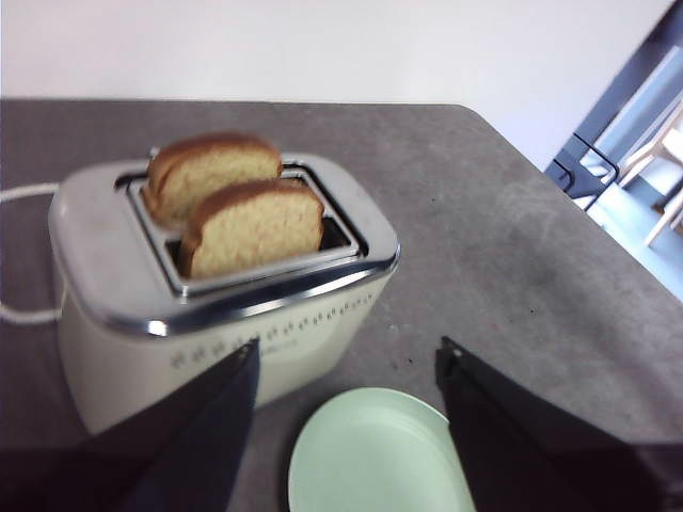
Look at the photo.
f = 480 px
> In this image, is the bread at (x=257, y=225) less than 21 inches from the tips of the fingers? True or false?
true
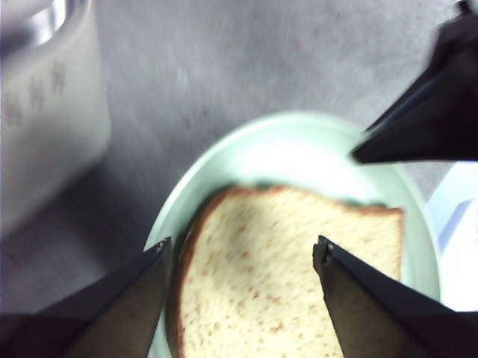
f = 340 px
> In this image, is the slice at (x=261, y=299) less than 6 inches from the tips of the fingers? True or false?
true
